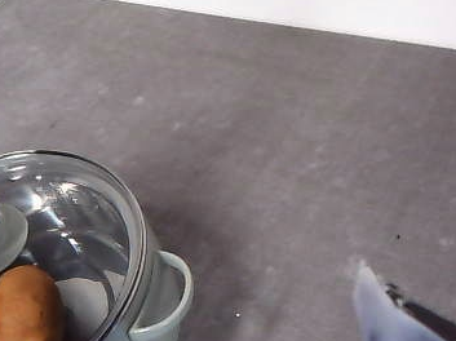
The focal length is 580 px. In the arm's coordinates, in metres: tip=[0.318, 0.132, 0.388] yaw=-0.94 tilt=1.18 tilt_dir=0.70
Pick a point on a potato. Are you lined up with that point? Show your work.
Potato: pixel (27, 318)
Where the gripper would land, going straight down: below the image
Gap right in the image ≈ -0.154 m
Gap up in the image ≈ 0.181 m
Image right, in the arm's axes = (cos(yaw), sin(yaw)) = (cos(-0.94), sin(-0.94)) = (0.590, -0.808)
Image up, in the arm's axes = (-sin(yaw), cos(yaw)) = (0.808, 0.590)
Move = gap right × image right + gap up × image up = -0.154 × (0.590, -0.808) + 0.181 × (0.808, 0.590) = (0.055, 0.231) m
New position = tip + move = (0.318, 0.132) + (0.055, 0.231) = (0.373, 0.363) m
Distance to move = √(0.055² + 0.231²) = 0.237 m
Lined up (within 0.02 m)? 0.237 ≥ 0.02, so no
